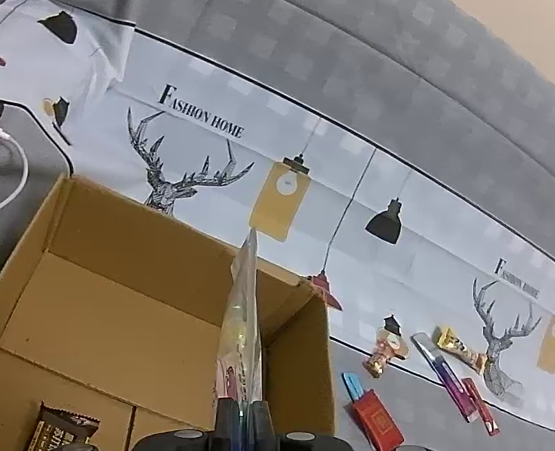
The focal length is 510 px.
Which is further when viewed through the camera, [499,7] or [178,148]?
[499,7]

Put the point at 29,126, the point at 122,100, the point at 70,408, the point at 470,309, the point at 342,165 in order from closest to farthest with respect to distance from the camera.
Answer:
the point at 70,408 → the point at 29,126 → the point at 122,100 → the point at 342,165 → the point at 470,309

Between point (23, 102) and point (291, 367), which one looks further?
point (291, 367)

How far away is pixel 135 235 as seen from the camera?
1.552 ft

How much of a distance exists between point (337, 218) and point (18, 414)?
1.738ft

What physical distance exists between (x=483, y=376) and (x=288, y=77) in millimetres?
571

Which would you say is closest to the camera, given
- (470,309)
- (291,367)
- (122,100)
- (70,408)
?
(70,408)

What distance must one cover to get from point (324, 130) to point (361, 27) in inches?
6.34

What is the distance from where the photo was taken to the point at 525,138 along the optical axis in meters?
0.774

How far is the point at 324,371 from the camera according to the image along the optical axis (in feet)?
1.443

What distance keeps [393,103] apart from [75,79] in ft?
1.452

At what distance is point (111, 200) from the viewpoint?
1.477ft

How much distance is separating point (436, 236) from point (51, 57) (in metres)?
0.612

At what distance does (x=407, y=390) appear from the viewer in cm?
66.9

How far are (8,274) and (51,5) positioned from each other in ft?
1.440

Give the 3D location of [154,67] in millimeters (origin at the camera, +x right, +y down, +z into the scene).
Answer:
(-164, -217, 659)

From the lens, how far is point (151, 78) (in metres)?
0.663

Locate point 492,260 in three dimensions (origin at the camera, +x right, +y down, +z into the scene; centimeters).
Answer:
(37.0, 5.2, 82.5)

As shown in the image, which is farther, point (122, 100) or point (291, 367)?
point (122, 100)

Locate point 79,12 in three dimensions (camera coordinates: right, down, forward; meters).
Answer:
(-0.258, -0.292, 0.608)

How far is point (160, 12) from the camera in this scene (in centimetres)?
64.4

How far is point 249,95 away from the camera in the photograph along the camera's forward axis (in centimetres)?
70.0

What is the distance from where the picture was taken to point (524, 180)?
0.799 m
